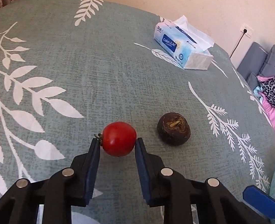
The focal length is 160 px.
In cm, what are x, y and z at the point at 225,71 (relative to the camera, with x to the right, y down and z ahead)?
(26.3, -11.3, 39.3)

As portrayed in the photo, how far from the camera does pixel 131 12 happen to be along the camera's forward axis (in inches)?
14.52

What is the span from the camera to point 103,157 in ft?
0.45

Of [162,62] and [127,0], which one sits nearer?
[162,62]

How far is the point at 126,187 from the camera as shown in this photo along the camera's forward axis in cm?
12.7

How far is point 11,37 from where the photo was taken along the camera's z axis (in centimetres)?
17.8

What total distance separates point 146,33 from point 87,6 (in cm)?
17.3

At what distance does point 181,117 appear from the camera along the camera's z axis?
0.17 meters

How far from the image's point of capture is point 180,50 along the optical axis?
28.4cm

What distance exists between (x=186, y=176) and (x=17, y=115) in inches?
7.40

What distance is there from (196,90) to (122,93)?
14.0cm

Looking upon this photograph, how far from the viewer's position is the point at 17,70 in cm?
15.0

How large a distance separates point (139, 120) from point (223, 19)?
51.12 inches

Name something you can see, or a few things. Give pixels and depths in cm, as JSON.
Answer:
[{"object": "tissue box", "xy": [183, 50], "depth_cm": 27.7}, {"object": "red tomato", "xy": [118, 138], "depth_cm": 11.4}, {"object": "dark brown round fruit", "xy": [173, 128], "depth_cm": 16.2}]

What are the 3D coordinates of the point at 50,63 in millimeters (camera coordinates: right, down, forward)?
(-116, -64, 178)

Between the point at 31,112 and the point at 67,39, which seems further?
the point at 67,39

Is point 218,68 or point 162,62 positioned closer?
point 162,62

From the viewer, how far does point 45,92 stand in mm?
152
